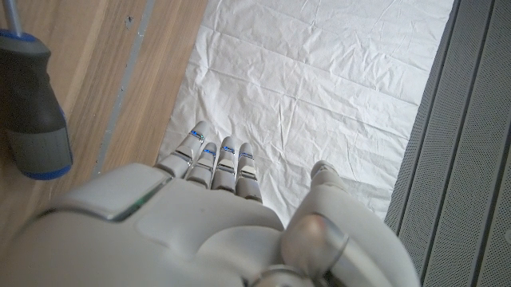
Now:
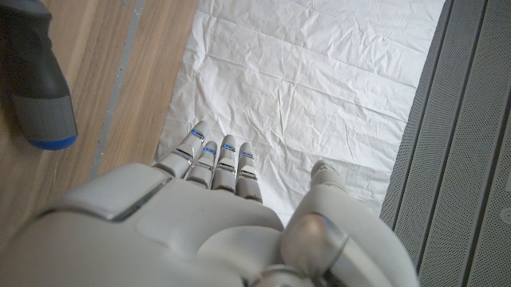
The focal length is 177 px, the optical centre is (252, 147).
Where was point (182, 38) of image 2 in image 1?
[185, 53]
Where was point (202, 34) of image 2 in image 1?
[205, 49]
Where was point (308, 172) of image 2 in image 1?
[308, 186]
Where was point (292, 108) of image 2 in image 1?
[293, 123]
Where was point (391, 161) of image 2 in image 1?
[392, 178]
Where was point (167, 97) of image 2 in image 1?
[168, 110]
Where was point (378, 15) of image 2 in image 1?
[381, 33]
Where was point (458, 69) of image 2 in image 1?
[461, 85]
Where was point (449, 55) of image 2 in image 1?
[451, 70]
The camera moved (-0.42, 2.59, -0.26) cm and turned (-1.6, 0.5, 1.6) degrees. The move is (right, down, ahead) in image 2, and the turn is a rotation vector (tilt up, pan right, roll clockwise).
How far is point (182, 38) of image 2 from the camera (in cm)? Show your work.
Same point in image 1: (185, 53)
Lens distortion: small, but non-square pixels can throw off triangulation
Depth ≈ 47.6 cm
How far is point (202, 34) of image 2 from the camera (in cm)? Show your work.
Same point in image 1: (205, 49)
Lens distortion: small, but non-square pixels can throw off triangulation
Depth ≈ 53.4 cm
